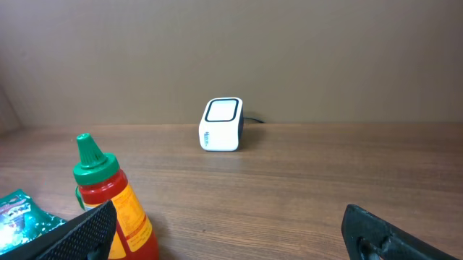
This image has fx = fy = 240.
<question>Which sits closer to the frame's right border: the white cube scanner or the green packet at (26, 222)?</question>
<answer>The white cube scanner</answer>
<question>Numbering them 1 and 2 from the left in this photo, which gets number 1, the green packet at (26, 222) or the white cube scanner?</question>
<answer>The green packet</answer>
<question>Suppose a haze effect is added that grows stronger toward the top of the picture; which of the green packet at (26, 222) or the white cube scanner looks hazier?</question>
<answer>The white cube scanner</answer>
<question>Making a collage where they overlap and the real depth order is kept, which of the bottle at (103, 185) or the white cube scanner goes in front?</question>
<answer>The bottle</answer>
<question>Which would a tape measure from the camera show a smaller reading for, the bottle at (103, 185) or the white cube scanner?</question>
<answer>The bottle</answer>
<question>Calling sorted(objects, key=lambda o: o.y) on pixel coordinates with y pointing down, which is last, the white cube scanner or the green packet at (26, 222)?</question>
<answer>The green packet</answer>
